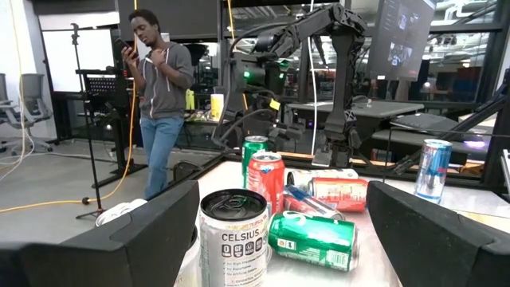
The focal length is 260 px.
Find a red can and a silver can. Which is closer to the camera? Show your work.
Red can: pixel (266, 167), depth ~ 42.4 cm
Silver can: pixel (234, 219), depth ~ 20.3 cm
Depths: 20.3 < 42.4
Closer to the camera: silver can
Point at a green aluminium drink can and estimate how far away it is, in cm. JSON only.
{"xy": [256, 142], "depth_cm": 51.6}
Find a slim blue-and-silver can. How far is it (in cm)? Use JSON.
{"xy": [436, 150], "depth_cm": 53.9}
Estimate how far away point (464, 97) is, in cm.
300.3
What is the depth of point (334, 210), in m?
0.42
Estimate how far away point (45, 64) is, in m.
3.89
